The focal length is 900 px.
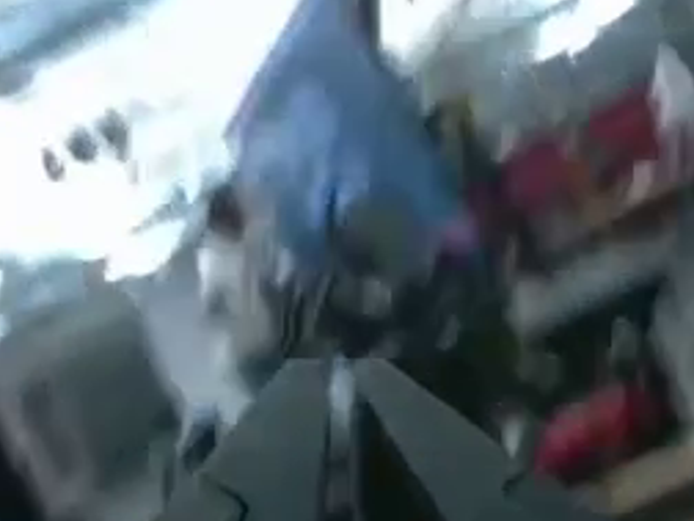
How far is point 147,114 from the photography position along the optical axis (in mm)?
4207

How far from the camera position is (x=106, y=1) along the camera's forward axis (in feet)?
13.387

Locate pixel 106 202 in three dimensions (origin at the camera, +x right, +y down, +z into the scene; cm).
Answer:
(-114.5, -27.4, 414.6)

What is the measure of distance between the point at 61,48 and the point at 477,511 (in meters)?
4.368

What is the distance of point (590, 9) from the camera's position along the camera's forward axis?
420.8 cm

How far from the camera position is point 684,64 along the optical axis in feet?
13.853

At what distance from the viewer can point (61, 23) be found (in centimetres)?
404.6

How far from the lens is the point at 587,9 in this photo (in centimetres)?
420.5

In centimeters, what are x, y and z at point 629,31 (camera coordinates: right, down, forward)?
(127.5, -104.9, 423.4)

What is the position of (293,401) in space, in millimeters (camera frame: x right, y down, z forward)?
(-6, 15, 94)

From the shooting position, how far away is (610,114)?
4224mm

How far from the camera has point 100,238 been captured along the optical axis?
412.6cm

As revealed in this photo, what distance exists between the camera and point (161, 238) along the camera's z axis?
4218mm
